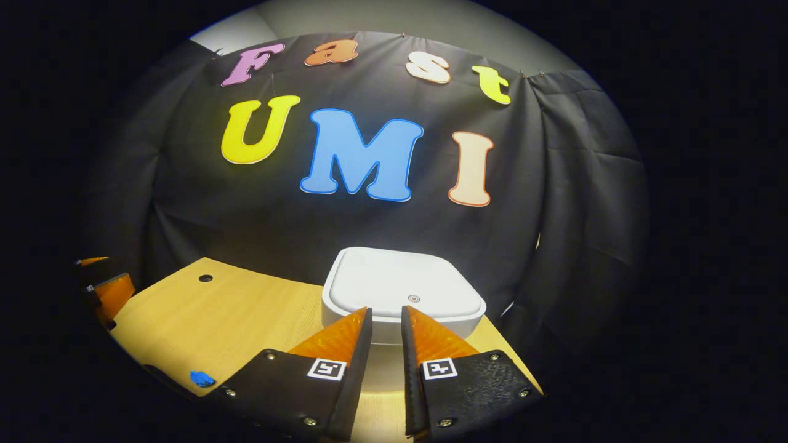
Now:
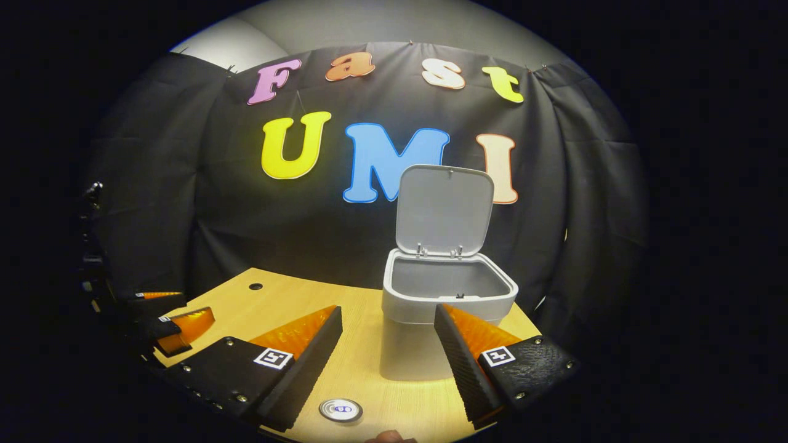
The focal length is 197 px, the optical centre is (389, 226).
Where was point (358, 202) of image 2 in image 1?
[316, 193]
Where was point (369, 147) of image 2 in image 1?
[333, 135]
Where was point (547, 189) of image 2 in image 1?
[522, 194]
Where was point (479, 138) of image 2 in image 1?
[455, 135]
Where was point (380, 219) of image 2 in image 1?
[338, 213]
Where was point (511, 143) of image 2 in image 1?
[489, 143]
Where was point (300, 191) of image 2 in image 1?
[257, 177]
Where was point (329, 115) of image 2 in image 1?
[297, 100]
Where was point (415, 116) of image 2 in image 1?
[389, 106]
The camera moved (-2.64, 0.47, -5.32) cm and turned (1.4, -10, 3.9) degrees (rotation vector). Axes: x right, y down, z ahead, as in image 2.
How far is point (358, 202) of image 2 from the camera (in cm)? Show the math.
Same point in image 1: (316, 193)
Lens distortion: small
Corrected for the turn = (316, 193) rotated by (-1.4, 10, -3.9) degrees = (351, 203)
Disparity in x = 351 - 358 = -7 px, too small to triangulate
Estimated depth ~ 63.8 cm
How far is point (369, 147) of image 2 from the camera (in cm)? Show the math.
Same point in image 1: (333, 135)
Lens distortion: too large to triangulate
Estimated depth ~ 60.2 cm
